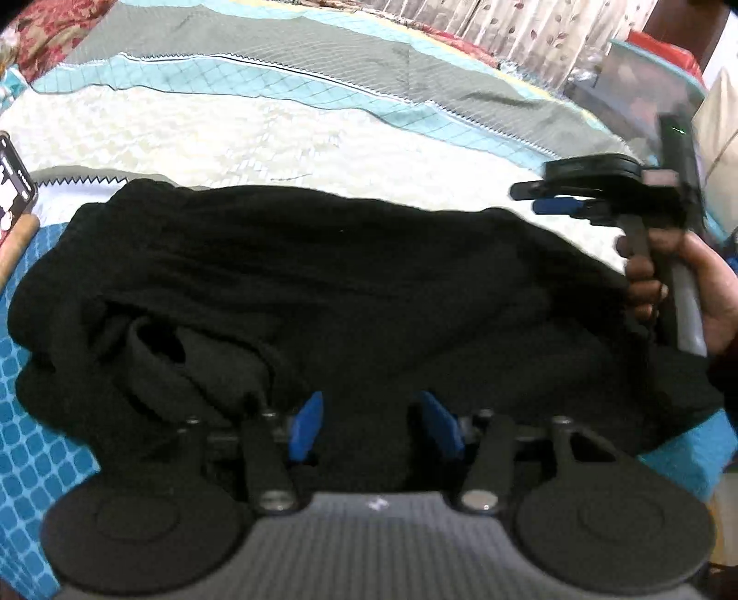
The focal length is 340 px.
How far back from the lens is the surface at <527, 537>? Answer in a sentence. It's about 46 millimeters away.
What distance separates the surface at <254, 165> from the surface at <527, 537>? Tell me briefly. approx 312 millimeters
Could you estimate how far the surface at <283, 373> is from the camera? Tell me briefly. Depth: 144 millimeters.
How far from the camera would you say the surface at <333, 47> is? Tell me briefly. Maybe 476 millimeters.
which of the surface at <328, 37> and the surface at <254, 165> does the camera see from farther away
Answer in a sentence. The surface at <328, 37> is farther.
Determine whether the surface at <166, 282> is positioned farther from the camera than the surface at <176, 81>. No.
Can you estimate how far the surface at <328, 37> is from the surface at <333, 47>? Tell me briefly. Estimated: 46 millimeters.
